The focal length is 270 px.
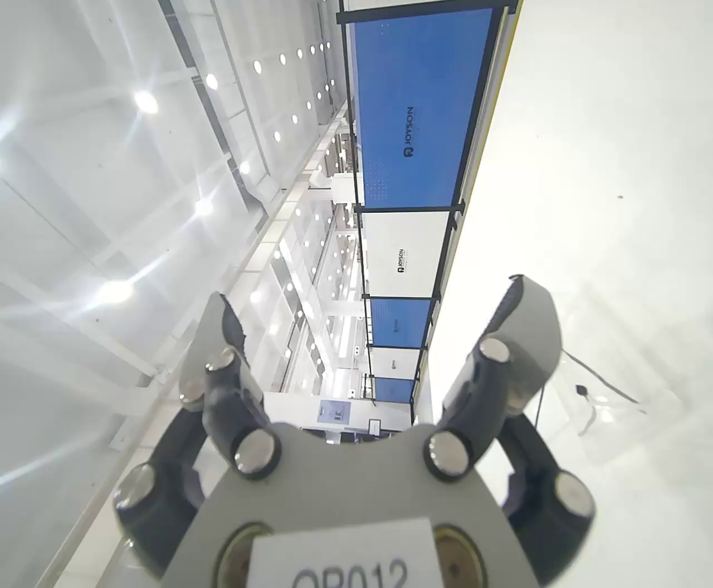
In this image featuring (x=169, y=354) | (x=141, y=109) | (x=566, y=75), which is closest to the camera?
(x=566, y=75)

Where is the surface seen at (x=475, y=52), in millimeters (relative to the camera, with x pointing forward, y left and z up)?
(1755, -801, 1598)

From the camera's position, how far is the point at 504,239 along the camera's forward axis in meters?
0.334

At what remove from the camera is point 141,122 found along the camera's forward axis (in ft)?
9.740

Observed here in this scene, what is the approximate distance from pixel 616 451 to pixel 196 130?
492.2 cm

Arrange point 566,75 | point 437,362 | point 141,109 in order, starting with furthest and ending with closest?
point 141,109, point 437,362, point 566,75

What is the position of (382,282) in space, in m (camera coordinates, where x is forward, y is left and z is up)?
(3.335, -0.292, -0.015)

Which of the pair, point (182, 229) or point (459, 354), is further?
point (182, 229)

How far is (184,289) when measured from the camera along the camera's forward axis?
3.559m

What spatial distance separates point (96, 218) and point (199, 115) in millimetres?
2138

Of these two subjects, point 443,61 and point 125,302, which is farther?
point 125,302

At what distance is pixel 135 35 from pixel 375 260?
3.897 metres

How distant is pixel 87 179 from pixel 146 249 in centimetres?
86.1

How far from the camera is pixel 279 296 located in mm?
5504

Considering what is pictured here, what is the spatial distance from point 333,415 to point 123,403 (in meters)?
3.577

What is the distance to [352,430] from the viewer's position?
5182mm

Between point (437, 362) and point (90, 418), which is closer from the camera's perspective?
point (437, 362)

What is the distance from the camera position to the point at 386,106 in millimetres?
1996

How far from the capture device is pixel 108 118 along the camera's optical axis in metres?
2.664

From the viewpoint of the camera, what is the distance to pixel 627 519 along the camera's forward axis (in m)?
0.155

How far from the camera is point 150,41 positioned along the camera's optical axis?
10.003ft

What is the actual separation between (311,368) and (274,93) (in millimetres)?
6203

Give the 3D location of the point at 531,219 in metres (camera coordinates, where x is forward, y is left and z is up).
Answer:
(0.275, -0.186, 0.067)
